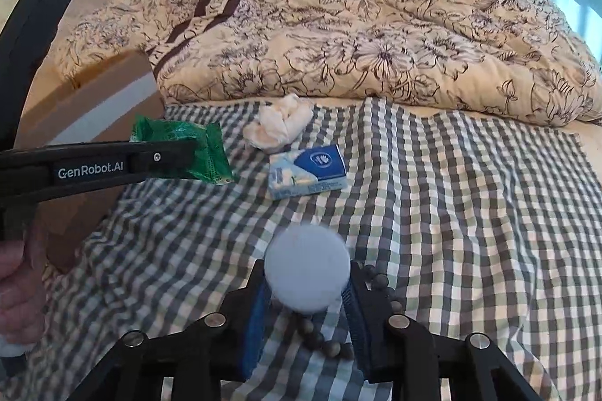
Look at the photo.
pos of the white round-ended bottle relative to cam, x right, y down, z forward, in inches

(0.0, 1.1, 4.1)

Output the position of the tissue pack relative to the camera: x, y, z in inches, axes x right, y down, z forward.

(0.0, -1.0, 9.8)

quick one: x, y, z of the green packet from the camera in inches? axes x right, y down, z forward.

(-2.7, -1.1, 7.1)

